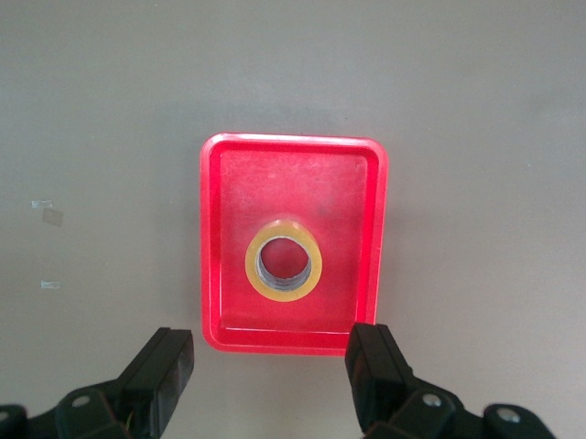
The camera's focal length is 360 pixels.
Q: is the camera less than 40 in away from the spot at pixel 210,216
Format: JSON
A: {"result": true}
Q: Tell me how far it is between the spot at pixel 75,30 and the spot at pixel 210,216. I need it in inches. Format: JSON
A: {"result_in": 13}
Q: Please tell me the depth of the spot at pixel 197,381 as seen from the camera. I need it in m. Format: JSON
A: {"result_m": 0.59}
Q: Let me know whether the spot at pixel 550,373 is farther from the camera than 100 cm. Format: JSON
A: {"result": false}
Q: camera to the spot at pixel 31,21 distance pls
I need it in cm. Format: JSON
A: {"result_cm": 50}
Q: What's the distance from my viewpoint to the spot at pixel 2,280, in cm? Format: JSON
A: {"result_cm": 56}
